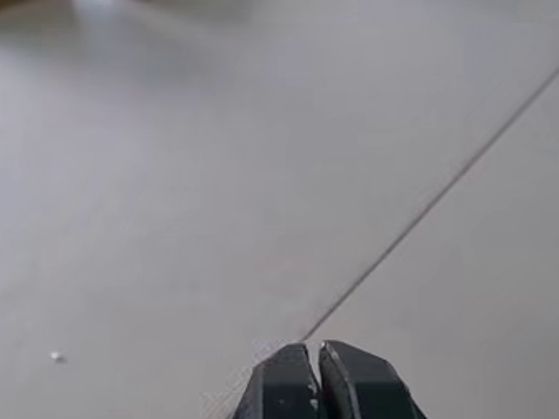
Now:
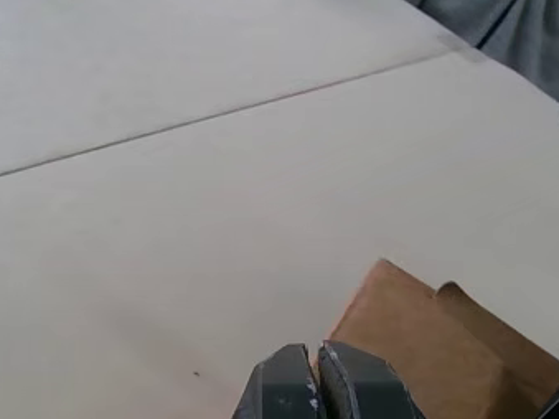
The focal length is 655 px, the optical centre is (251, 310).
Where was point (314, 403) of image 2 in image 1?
on the gripper
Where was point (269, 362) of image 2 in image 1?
on the gripper
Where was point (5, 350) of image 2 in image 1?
out of view
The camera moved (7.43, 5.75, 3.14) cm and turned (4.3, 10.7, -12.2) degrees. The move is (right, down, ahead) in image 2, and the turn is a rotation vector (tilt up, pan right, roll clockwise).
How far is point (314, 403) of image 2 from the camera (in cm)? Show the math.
Match in image 1: it moves with the camera, so can't triangulate
Estimated depth ≈ 7.4 cm
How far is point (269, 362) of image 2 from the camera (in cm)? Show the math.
Match in image 1: it moves with the camera, so can't triangulate
Estimated depth ≈ 8.5 cm
